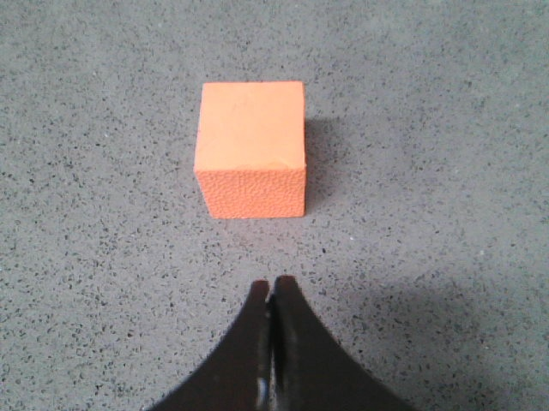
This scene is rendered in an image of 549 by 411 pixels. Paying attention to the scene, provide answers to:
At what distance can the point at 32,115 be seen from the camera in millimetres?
324

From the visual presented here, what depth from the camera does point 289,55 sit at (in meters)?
0.35

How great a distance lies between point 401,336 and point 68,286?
198mm

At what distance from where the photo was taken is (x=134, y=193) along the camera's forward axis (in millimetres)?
288

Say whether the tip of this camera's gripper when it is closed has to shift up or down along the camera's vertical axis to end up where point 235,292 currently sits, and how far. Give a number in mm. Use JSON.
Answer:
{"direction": "down", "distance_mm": 26}

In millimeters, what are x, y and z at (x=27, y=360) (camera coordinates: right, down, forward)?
(-137, 92, 239)

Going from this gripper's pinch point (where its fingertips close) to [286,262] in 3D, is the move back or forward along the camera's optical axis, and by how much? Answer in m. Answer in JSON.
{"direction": "forward", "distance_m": 0.144}

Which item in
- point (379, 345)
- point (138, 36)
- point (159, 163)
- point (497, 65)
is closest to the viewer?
point (379, 345)

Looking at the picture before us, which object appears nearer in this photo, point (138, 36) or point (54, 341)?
point (54, 341)

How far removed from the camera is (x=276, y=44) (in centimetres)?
35.2

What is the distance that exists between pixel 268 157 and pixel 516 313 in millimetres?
166

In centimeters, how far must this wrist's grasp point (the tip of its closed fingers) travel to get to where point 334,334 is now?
13.5

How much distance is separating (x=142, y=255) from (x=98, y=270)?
1.09 inches

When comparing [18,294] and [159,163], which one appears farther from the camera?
[159,163]

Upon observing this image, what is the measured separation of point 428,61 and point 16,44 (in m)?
0.34

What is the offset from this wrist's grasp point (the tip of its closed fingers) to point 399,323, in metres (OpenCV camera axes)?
(0.069, 0.041, 0.124)

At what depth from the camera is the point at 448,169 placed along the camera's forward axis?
288mm

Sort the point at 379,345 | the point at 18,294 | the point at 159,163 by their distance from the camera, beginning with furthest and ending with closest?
the point at 159,163
the point at 18,294
the point at 379,345

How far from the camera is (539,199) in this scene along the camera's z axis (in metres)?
0.28

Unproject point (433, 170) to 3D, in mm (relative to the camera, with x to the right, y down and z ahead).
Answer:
(110, -17, 288)

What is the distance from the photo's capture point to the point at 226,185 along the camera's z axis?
238 millimetres

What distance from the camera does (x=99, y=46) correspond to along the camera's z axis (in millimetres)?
358

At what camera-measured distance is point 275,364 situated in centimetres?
9.2

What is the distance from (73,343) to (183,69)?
21.5 cm

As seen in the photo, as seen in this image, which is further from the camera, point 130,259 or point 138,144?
point 138,144

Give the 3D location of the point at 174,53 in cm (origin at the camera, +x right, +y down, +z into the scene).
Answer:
(-8.0, -11.8, 35.1)

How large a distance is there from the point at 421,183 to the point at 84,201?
0.743 feet
